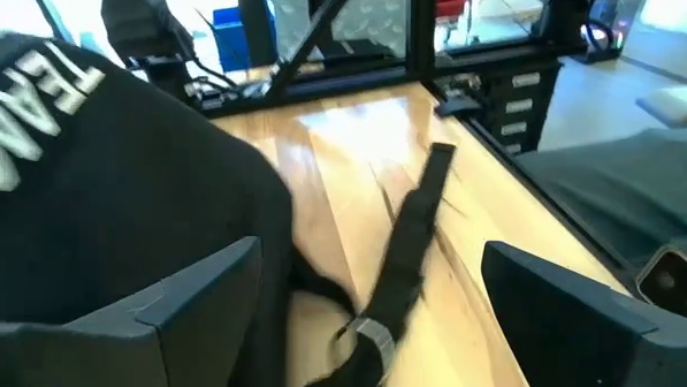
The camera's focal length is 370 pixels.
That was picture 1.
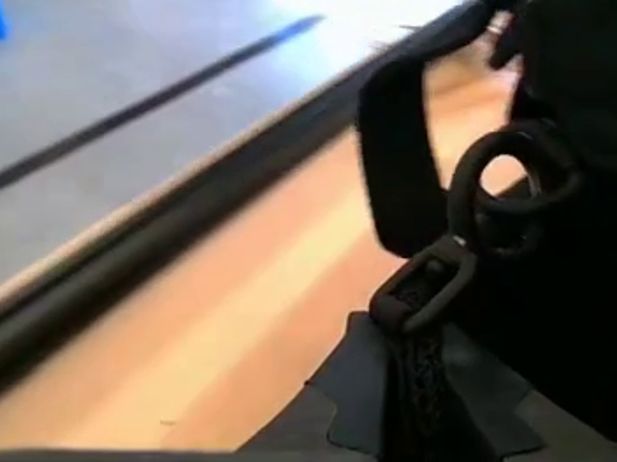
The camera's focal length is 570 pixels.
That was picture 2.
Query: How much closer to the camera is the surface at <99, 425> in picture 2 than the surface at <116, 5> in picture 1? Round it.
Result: 0.25 m
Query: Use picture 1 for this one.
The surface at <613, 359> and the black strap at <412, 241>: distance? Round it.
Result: About 0.24 m
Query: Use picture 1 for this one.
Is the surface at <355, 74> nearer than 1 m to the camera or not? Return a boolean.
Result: True
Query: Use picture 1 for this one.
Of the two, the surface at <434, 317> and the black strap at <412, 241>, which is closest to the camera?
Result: The surface at <434, 317>
